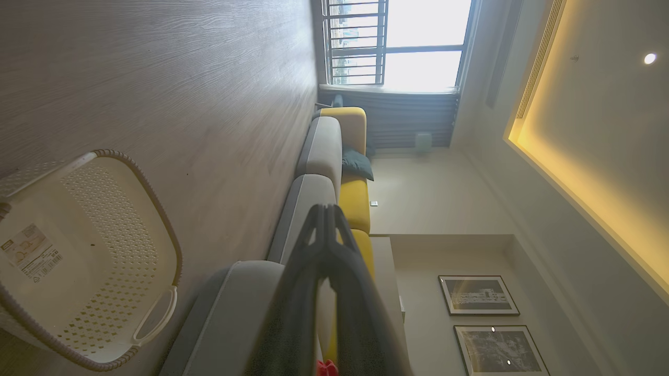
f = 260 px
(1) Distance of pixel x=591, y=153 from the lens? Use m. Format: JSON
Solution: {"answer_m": 2.18}
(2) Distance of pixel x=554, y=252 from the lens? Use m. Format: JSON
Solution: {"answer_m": 2.19}
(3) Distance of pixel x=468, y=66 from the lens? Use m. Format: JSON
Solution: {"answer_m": 3.22}
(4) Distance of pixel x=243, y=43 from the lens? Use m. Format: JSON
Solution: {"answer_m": 1.16}
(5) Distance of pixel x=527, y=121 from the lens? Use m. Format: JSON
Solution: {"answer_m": 2.97}
